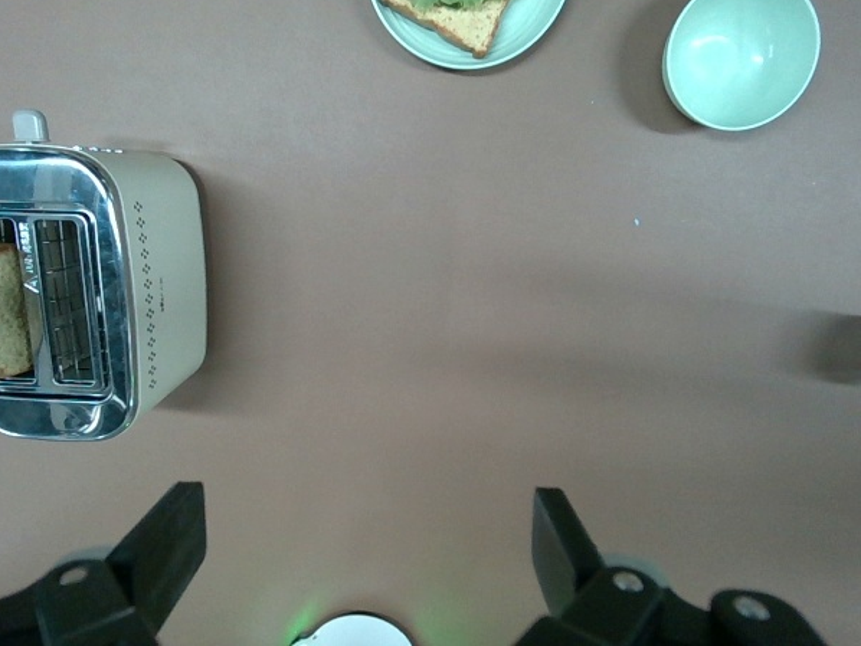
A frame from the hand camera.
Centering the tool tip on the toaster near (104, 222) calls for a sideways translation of 22.7 cm left.
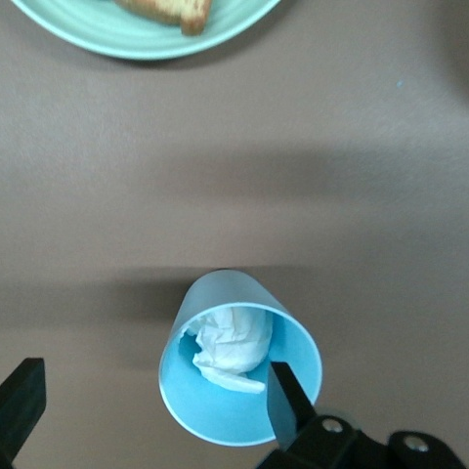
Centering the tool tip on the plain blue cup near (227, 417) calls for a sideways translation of 3.5 cm right.
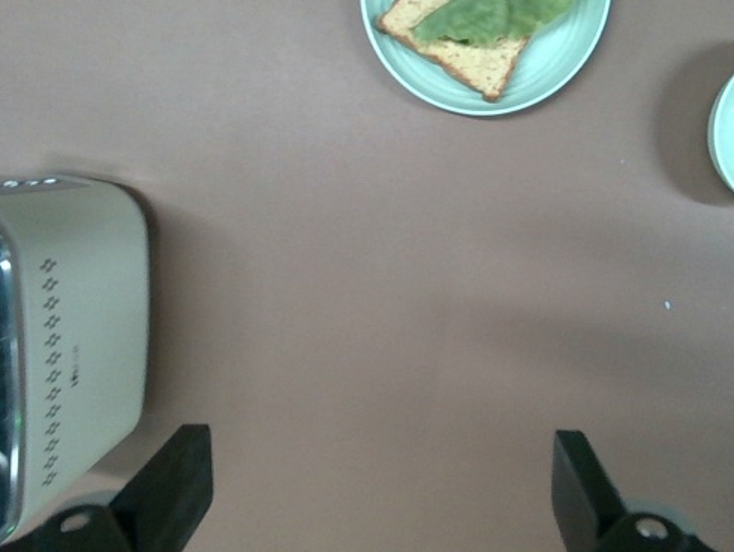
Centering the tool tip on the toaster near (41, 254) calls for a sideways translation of 24.2 cm left.
